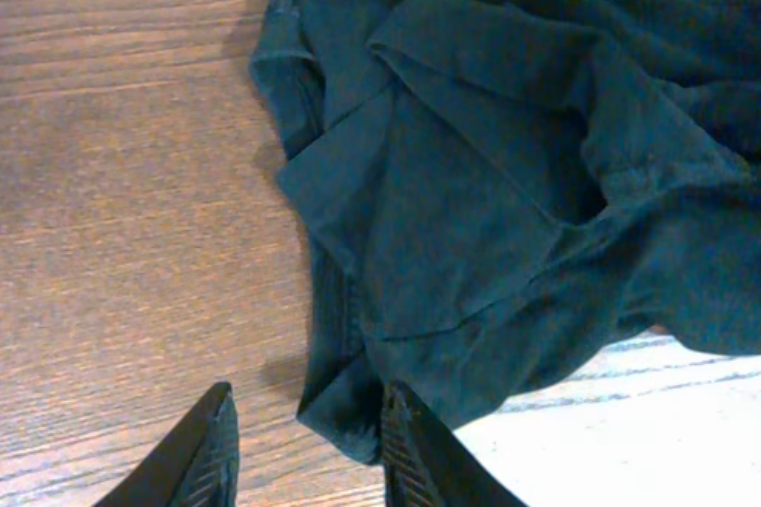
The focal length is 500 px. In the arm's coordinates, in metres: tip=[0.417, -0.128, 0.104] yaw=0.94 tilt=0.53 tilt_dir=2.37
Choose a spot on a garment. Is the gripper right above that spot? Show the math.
Garment: pixel (539, 119)
Going straight down, the gripper lands at: (288, 331)
Gap right in the image: about 0.103 m
Gap up in the image: about 0.089 m
Image right, in the arm's axes = (cos(yaw), sin(yaw)) = (cos(0.94), sin(0.94)) = (0.590, 0.808)
Image up, in the arm's axes = (-sin(yaw), cos(yaw)) = (-0.808, 0.590)
Move = gap right * image right + gap up * image up = 0.103 * (0.590, 0.808) + 0.089 * (-0.808, 0.590) = (-0.011, 0.136) m
New position = tip + move = (0.417, -0.128) + (-0.011, 0.136) = (0.406, 0.008) m
Length of the move = sqrt((-0.011)^2 + 0.136^2) = 0.136 m
Lined up (within 0.02 m)? 0.136 >= 0.02, so no
